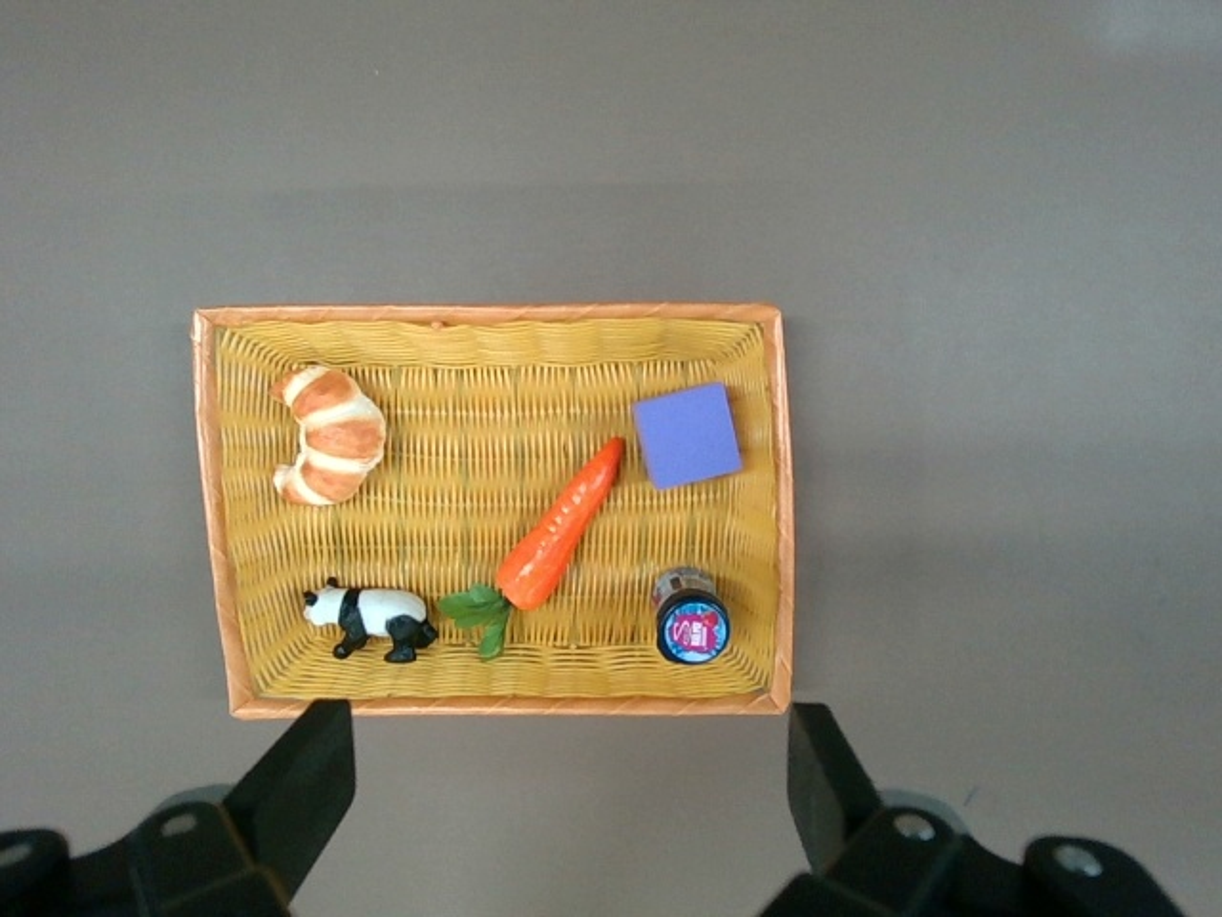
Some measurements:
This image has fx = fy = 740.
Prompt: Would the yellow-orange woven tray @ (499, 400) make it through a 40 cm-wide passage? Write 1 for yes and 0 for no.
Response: 1

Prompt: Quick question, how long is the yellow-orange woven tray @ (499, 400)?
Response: Approx. 39.7 cm.

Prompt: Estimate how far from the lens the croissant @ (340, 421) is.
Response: Approx. 50.5 cm.

